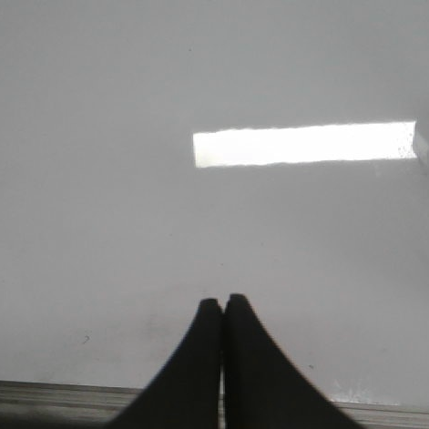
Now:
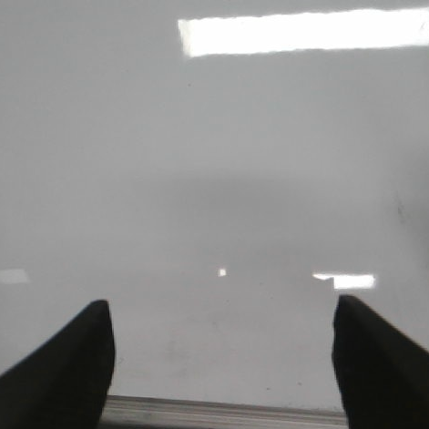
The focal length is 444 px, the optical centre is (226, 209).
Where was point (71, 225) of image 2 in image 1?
[49, 185]
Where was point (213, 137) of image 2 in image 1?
[212, 94]
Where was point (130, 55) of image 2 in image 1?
[132, 24]
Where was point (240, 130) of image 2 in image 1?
[240, 87]
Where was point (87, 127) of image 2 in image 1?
[81, 88]
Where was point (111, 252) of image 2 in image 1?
[90, 213]
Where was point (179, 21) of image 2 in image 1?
out of view
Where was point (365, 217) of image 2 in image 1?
[382, 168]
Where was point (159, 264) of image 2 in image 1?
[144, 225]
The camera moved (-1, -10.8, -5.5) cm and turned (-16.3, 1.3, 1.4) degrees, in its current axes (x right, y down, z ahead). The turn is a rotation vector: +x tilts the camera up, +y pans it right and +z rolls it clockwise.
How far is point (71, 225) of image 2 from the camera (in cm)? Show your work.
Same point in image 1: (49, 185)
Lens distortion: small
Corrected for the turn = (49, 185) rotated by (16.3, -1.3, -1.4) degrees = (24, 57)
Disparity in y = 57 - 225 = -168 px
Pixels from centre = 57 - 209 = -152 px
Depth = (focal length × move down - pixels from centre × move ahead) / disparity = (444 × (-10.8) - (-152) × (-5.5)) / (-168) = (-4795.2 - 836) / (-168) = -5631.2 / (-168) = 33.5 cm
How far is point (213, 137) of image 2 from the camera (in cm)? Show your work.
Same point in image 1: (212, 94)
Lens distortion: small
Corrected for the turn = (212, 94) rotated by (16.3, -1.3, -1.4) degrees = (195, -56)
Disparity in y = -56 - 137 = -193 px
Pixels from centre = -56 - 209 = -265 px
Depth = (focal length × move down - pixels from centre × move ahead) / disparity = (444 × (-10.8) - (-265) × (-5.5)) / (-193) = (-4795.2 - 1457.5) / (-193) = -6252.7 / (-193) = 32.4 cm
